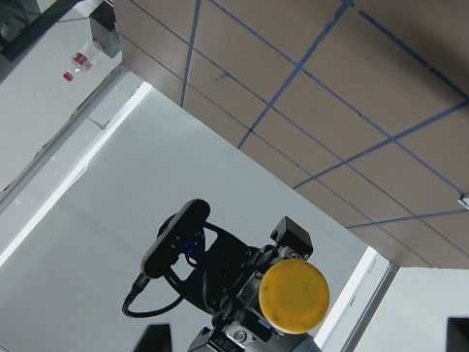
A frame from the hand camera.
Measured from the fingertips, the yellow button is 10 cm away.
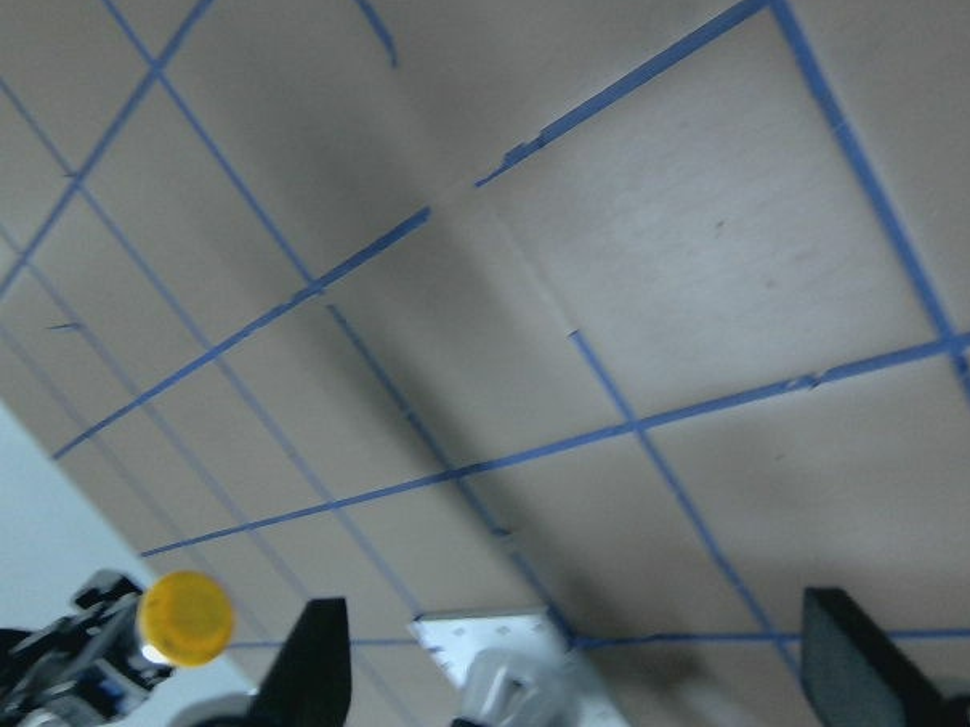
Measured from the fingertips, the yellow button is 29 cm away.
